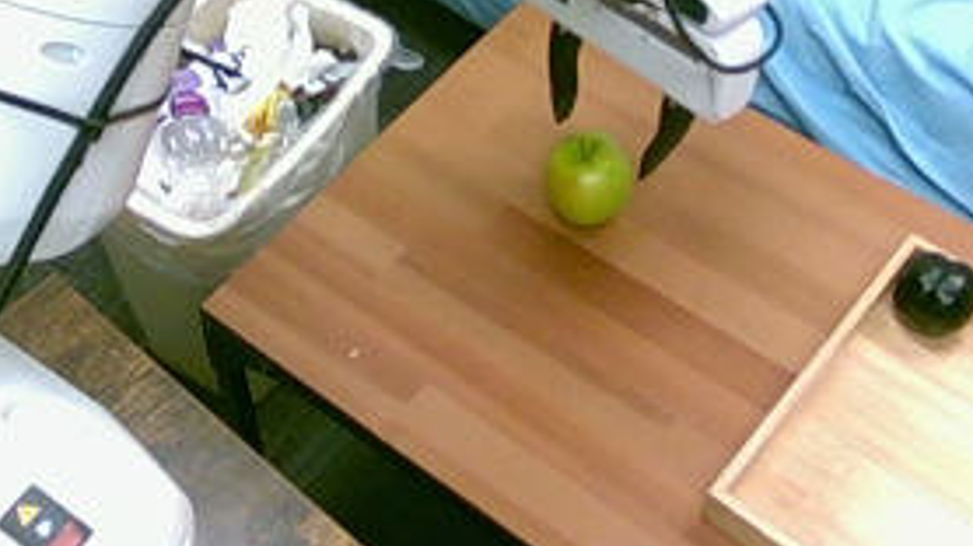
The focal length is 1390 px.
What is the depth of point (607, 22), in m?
1.031
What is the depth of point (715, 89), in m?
0.974
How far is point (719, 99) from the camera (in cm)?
97.5
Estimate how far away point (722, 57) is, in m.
0.950
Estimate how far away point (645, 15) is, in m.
1.001
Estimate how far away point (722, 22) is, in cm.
93.0
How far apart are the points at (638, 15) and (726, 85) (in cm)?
8.5
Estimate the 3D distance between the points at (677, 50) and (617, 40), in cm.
5.5
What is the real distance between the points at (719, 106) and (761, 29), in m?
0.061
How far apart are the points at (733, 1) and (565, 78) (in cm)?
20.2
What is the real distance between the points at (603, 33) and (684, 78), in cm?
7.5
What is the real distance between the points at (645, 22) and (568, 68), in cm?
10.9
